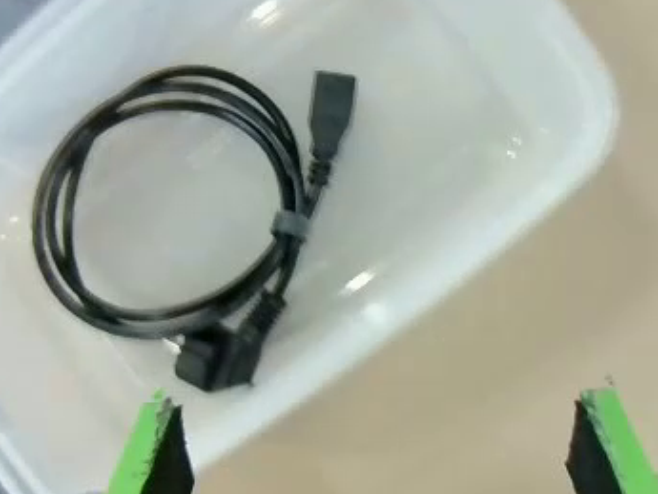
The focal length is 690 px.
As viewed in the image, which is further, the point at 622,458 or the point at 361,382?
the point at 361,382

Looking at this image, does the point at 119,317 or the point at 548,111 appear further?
the point at 548,111

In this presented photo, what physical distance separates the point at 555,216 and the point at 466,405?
0.119 meters

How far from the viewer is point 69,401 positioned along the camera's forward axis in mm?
385

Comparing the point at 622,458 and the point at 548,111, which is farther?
the point at 548,111

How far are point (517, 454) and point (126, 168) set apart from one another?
11.10 inches

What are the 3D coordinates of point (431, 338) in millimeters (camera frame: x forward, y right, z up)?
(385, 58, -52)

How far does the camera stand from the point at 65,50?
31.5 centimetres

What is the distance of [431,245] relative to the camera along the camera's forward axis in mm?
381

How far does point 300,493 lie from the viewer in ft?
1.279

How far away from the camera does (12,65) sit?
303 mm

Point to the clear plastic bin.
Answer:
(536, 48)

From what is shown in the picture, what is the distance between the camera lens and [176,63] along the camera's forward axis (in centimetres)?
38.5

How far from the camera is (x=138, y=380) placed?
393mm

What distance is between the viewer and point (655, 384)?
37.0 cm

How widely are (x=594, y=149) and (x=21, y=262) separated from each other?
326 mm

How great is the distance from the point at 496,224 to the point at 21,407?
252 mm

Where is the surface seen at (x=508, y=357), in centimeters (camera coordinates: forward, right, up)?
(38.0, 10.1, -6.3)
